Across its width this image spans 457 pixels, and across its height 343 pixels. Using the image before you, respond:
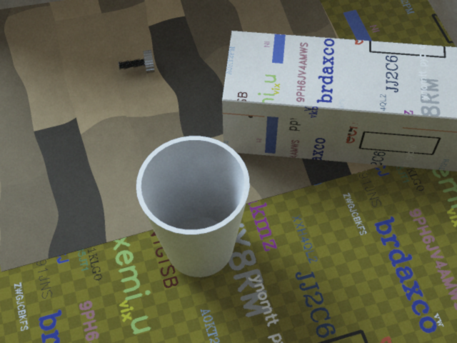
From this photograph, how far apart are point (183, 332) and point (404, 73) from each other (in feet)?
0.808

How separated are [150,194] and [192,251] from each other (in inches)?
1.87

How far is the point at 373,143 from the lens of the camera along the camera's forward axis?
0.538 meters

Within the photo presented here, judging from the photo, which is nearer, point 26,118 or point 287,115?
point 287,115

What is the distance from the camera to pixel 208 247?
0.458 m

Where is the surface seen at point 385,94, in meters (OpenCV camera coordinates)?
(0.113, -0.055, 0.512)

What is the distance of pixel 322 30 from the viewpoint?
2.088ft

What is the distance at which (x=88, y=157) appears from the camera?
570 mm

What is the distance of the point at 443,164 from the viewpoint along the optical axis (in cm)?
55.3

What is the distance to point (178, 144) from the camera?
1.531 feet

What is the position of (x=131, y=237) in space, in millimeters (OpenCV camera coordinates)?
(-73, 50, 534)

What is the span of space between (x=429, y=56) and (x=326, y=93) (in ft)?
0.281

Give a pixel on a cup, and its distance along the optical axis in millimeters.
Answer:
(194, 201), 520 millimeters

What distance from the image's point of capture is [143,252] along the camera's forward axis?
0.528 m

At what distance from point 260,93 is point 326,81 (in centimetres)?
5.0

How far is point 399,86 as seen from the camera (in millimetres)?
515

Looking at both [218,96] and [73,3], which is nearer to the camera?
[218,96]
